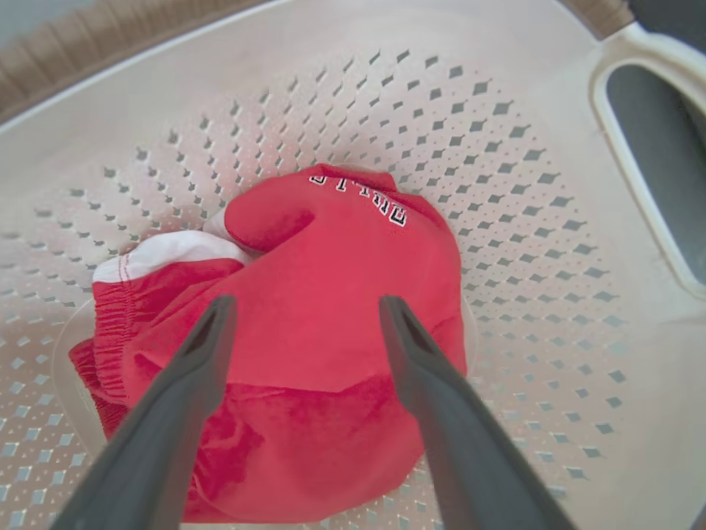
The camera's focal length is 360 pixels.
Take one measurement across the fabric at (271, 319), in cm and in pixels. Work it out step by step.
Physical size ≈ 15.9 cm
Edges: (219, 214), (362, 503)
Size in pixels = √((362 − 219)² + (503 − 214)²) = 322 px
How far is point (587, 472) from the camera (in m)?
0.145
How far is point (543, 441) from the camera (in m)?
0.166
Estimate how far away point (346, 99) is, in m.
0.151
